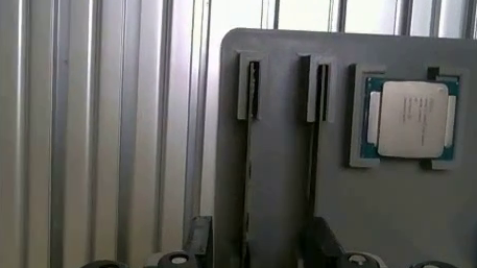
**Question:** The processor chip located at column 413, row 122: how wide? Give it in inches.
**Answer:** 1.5 inches.

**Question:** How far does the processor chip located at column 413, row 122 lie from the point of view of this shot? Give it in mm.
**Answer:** 227 millimetres.

